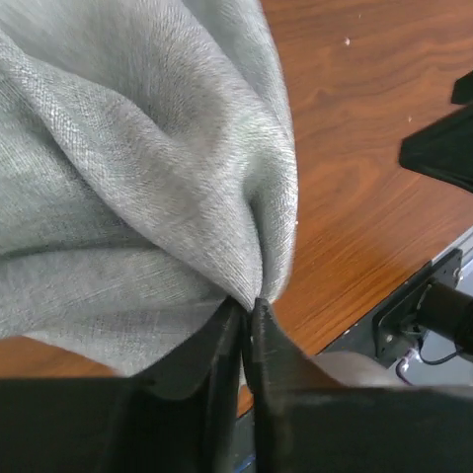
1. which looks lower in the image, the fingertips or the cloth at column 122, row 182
The fingertips.
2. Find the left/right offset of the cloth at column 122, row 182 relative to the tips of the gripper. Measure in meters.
Left: 0.048 m.
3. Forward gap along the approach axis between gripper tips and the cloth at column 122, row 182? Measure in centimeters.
Approx. 3.5 cm.
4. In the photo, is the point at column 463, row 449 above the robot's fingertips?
No.
